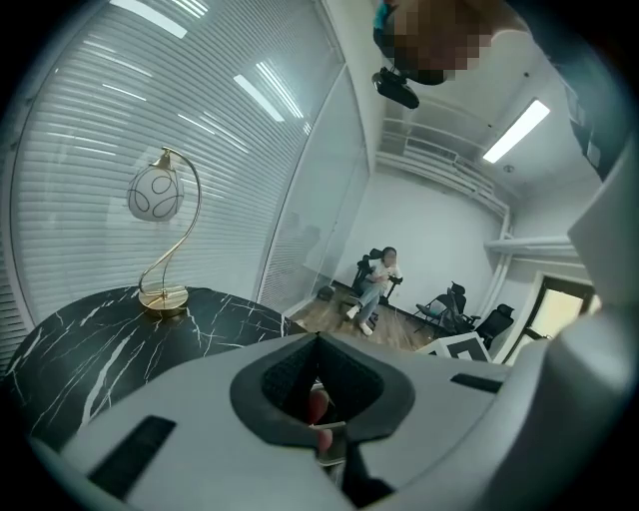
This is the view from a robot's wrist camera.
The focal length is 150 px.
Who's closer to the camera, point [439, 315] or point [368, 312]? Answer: The nearer one is point [368, 312].
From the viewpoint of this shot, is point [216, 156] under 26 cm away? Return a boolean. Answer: false
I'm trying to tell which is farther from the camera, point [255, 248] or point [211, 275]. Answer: Point [255, 248].
